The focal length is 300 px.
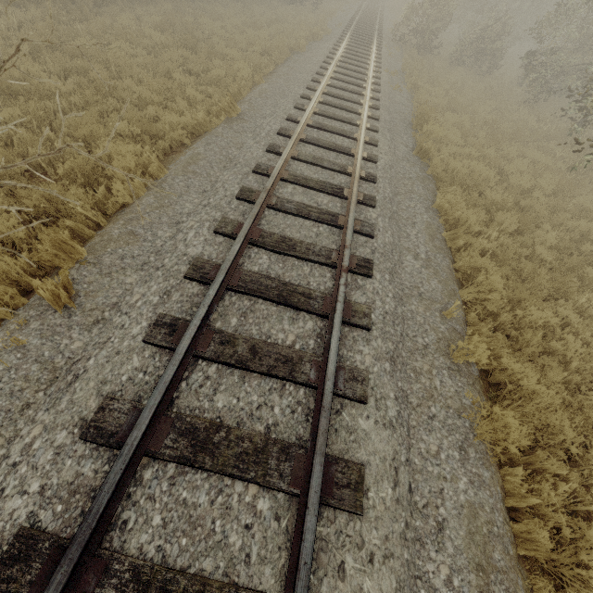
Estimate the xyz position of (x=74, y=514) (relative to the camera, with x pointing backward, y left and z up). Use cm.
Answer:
(-223, 167, -164)

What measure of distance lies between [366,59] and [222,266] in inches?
620

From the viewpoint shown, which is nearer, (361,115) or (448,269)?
(448,269)

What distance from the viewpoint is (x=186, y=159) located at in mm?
5941

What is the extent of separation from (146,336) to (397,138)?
8.96 metres

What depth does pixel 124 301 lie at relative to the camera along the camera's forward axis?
3594 millimetres

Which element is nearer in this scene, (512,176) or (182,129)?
(182,129)

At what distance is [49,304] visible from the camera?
135 inches

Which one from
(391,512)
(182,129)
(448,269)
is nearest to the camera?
(391,512)

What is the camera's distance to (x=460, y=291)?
17.3ft

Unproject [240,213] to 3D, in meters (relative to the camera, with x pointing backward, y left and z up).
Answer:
(-4.91, 0.93, 1.37)

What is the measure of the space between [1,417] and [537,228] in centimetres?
1068

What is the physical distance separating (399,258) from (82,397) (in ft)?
15.7

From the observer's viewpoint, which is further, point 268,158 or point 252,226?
point 268,158

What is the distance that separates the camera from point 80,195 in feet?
15.5

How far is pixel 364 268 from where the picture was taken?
4555mm

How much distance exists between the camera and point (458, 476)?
122 inches

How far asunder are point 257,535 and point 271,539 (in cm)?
12

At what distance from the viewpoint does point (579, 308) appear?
232 inches

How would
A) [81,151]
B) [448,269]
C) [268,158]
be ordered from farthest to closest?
[268,158], [448,269], [81,151]

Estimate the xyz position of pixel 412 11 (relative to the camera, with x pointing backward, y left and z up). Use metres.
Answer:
(-19.36, -7.59, 18.60)

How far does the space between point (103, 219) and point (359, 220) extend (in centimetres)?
428

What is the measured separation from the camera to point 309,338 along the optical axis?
3.62 metres
